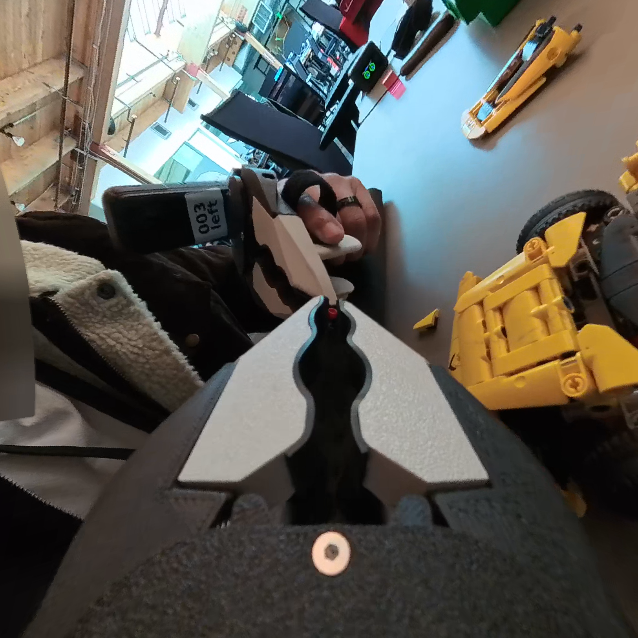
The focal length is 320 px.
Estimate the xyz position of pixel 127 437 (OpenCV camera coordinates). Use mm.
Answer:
(-163, 102, 276)

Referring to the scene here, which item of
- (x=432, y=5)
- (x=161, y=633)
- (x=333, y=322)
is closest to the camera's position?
(x=161, y=633)

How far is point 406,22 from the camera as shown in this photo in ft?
2.067

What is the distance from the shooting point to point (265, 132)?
112.2 centimetres

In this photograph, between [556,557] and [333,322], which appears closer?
[556,557]

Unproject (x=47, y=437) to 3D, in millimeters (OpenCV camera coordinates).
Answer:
(-207, 93, 252)

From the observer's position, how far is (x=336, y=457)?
0.207 m

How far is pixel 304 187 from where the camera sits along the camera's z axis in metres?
0.196

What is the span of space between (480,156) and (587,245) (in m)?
0.191

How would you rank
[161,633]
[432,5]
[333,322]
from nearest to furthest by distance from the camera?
[161,633], [333,322], [432,5]

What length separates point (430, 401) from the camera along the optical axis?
80 mm

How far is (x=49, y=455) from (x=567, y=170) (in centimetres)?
40.3

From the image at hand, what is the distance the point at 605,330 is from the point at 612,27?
271 millimetres

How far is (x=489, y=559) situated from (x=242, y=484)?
4.5 centimetres

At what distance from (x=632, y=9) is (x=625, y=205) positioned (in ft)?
0.570

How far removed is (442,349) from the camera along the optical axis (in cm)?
20.3

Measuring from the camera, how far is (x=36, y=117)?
4550mm

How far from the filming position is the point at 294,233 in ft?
0.574

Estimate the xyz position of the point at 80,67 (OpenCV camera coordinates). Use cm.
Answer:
(-317.0, -334.2, 464.9)

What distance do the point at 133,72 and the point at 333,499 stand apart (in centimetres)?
699.0

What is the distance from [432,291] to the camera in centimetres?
24.1

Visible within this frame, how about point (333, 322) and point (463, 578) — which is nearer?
point (463, 578)

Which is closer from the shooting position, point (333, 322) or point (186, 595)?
point (186, 595)
